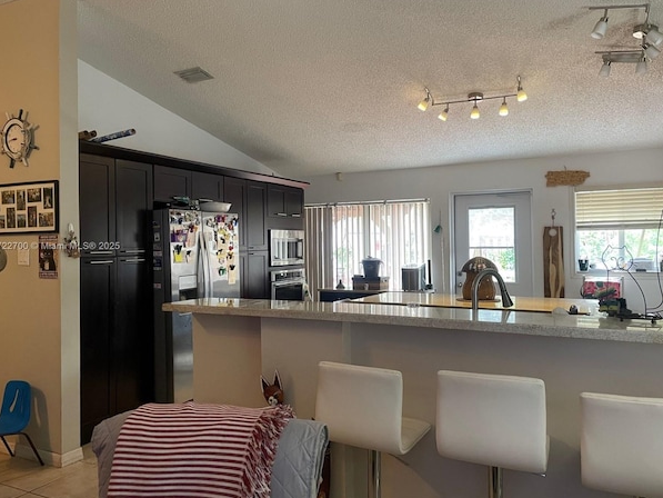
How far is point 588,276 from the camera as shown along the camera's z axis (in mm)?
5367

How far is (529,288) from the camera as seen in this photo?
5663 mm

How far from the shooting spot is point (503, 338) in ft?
7.17

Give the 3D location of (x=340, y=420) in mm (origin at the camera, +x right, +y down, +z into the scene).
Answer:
(36, 686, 2054)

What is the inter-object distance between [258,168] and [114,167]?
2626mm

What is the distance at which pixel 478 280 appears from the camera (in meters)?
2.29

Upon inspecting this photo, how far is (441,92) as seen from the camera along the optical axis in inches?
166

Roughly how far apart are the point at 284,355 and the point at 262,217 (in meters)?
3.11

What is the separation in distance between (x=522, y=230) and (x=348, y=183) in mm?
2225

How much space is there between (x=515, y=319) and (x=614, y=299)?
417mm

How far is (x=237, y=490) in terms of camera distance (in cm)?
141

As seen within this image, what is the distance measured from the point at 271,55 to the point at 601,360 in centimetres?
303

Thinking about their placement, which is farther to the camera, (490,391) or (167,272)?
(167,272)

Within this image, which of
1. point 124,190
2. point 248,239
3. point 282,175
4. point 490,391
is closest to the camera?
point 490,391

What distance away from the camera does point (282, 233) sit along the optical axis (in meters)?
5.80

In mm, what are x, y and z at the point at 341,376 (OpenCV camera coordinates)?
(40, 512, 2069)

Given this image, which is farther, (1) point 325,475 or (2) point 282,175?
(2) point 282,175

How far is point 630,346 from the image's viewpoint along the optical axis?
1.97 m

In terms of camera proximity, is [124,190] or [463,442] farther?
[124,190]

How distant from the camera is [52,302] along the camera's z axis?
3.29 m

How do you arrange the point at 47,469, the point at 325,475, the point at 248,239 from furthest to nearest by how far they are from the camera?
the point at 248,239, the point at 47,469, the point at 325,475

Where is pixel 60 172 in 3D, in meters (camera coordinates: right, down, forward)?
(-1.72, -0.48, 3.26)

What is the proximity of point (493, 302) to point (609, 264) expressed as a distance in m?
2.55
